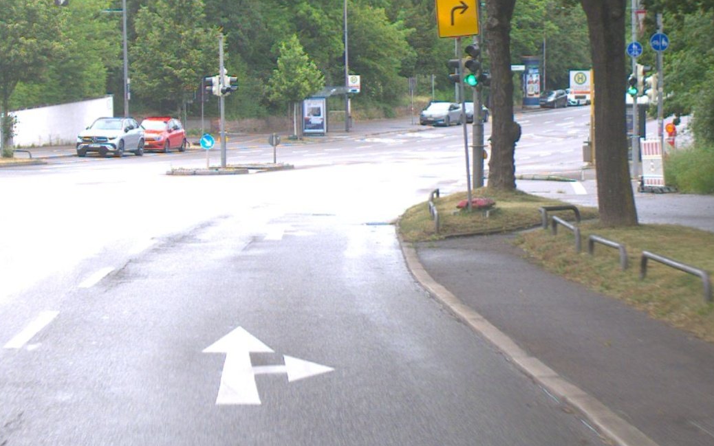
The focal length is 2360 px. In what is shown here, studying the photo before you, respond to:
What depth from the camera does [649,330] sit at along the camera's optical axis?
1768 centimetres

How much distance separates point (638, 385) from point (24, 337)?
528 centimetres

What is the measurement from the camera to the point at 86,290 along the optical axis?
73.0 ft

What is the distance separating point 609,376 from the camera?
14490mm

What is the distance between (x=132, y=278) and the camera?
24.5 metres

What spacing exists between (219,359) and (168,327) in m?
2.49

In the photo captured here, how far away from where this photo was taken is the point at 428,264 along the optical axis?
2663cm

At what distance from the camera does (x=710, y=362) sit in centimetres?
1537

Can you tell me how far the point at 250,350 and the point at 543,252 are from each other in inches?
469

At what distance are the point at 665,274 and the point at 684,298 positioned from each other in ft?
5.19

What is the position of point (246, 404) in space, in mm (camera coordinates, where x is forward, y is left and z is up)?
(13289, 623, -1015)

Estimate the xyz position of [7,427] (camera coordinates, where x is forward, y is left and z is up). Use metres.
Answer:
(12.11, 1.80, -1.05)

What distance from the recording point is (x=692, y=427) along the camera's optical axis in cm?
1181

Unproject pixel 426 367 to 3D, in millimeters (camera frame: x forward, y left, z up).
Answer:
(15501, -455, -940)

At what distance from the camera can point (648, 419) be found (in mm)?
12143

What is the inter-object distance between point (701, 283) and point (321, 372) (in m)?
5.41

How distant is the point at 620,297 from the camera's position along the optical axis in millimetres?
20591
